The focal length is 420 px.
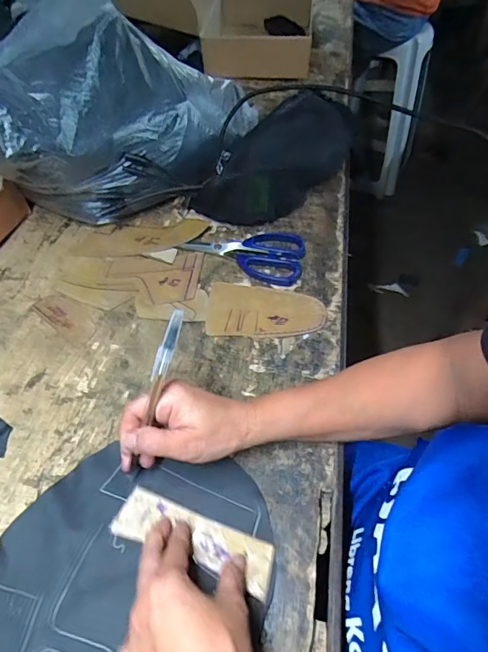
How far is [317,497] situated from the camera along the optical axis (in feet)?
1.195

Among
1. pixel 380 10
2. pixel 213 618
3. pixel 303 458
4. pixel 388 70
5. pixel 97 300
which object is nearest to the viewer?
pixel 213 618

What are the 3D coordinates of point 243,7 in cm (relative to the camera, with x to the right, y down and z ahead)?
(-0.1, -71.5, 95.0)

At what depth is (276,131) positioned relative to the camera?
0.545m

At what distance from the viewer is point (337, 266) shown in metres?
0.531

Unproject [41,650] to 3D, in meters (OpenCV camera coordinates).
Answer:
(-0.142, 0.228, 0.298)

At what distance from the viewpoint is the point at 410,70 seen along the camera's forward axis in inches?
59.72

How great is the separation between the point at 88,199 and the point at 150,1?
0.455 meters

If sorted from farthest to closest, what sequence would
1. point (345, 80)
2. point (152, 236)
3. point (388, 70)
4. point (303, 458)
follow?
point (388, 70), point (345, 80), point (152, 236), point (303, 458)

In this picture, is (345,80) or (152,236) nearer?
(152,236)

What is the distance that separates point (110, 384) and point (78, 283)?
153 mm

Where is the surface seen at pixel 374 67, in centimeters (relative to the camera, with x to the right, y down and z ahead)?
(55.8, -110.4, 180.8)

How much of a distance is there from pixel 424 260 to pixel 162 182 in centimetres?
143.4

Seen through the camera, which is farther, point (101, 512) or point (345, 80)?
point (345, 80)

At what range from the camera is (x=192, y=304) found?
492mm

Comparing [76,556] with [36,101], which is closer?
[76,556]

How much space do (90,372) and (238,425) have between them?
186 mm

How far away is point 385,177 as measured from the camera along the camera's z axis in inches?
65.42

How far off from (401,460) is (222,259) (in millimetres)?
308

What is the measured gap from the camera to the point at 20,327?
1.552ft

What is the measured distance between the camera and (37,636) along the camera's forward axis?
11.90 inches

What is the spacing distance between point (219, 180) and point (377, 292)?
1.063m

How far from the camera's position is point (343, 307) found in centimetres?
49.5
